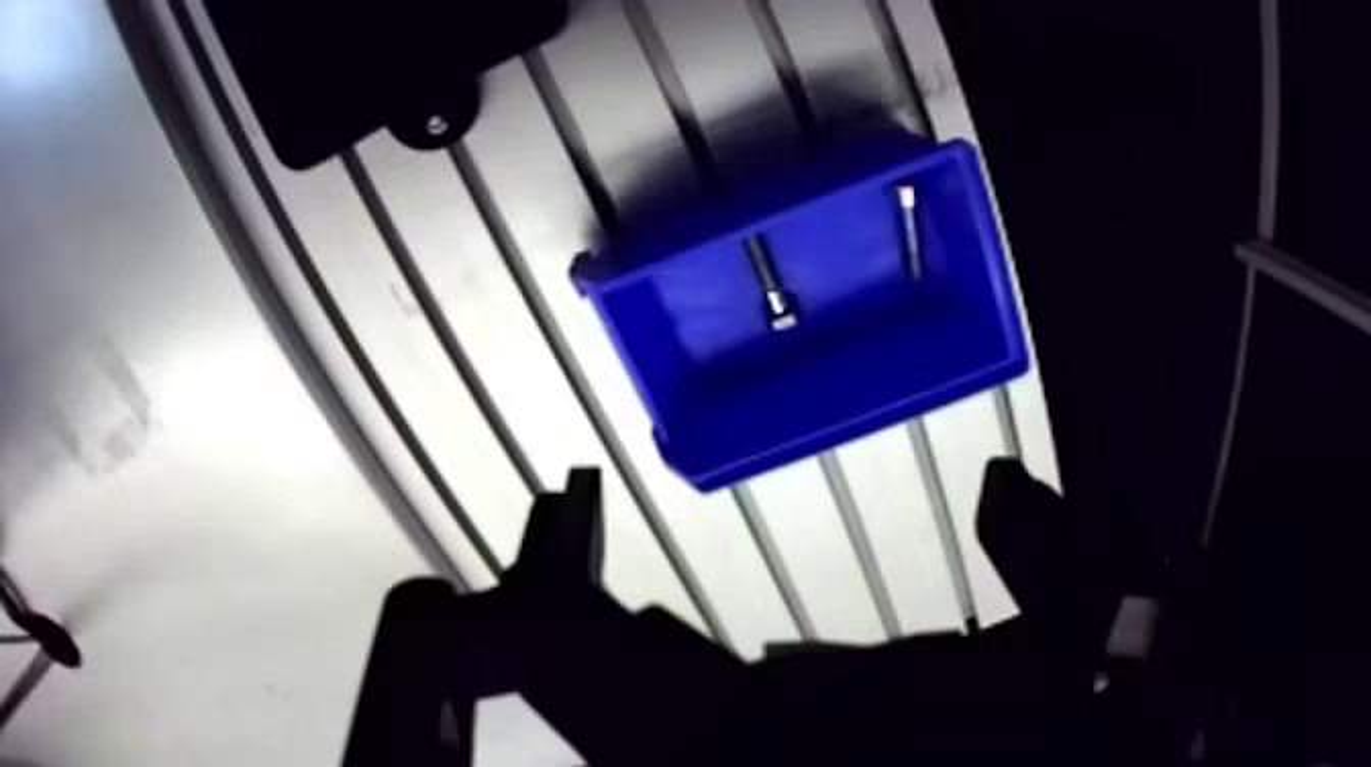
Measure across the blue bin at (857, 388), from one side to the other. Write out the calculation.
Real size: about 12.9 cm
Edges: (754, 165), (858, 438)
Apparent size = sqrt((858 - 754)^2 + (438 - 165)^2) = 292 px
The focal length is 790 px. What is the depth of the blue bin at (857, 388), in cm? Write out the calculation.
Depth = focal length * real size / apparent size = 790 * 12.9 / 292 = 34.9 cm
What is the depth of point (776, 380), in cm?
36.7
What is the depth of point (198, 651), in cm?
47.8
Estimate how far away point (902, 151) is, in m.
0.284
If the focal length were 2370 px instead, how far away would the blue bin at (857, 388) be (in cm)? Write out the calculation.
Depth = focal length * real size / apparent size = 2370 * 12.9 / 292 = 104.7 cm
